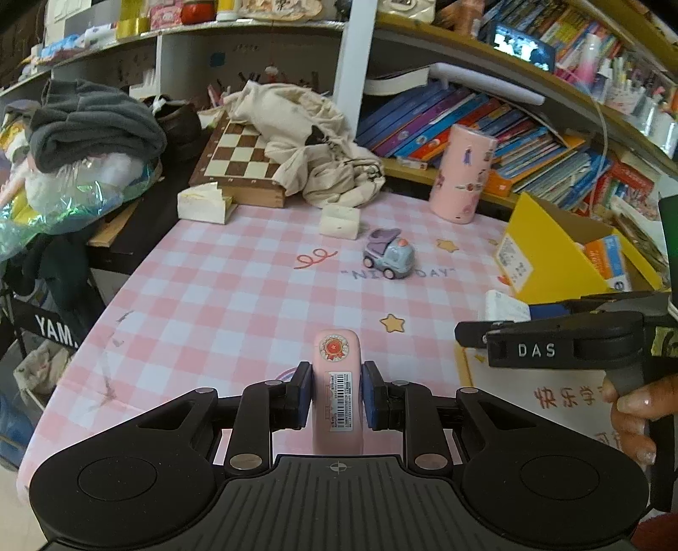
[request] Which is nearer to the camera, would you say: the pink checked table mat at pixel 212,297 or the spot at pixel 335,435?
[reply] the spot at pixel 335,435
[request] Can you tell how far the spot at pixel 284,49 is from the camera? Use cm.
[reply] ~63.0cm
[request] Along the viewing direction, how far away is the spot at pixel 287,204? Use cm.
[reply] ~47.7cm
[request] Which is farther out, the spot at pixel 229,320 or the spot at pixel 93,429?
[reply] the spot at pixel 229,320
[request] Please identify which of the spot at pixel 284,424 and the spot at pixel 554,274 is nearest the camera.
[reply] the spot at pixel 284,424
